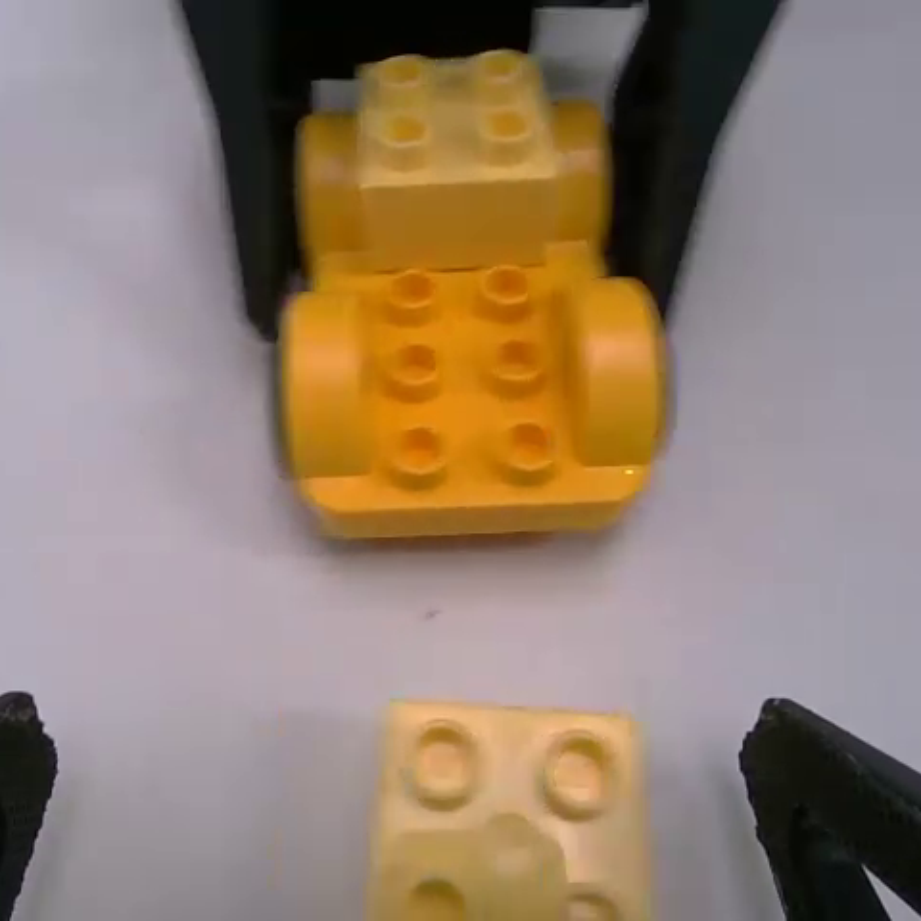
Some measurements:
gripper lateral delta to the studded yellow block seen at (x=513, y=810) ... 1.4cm right
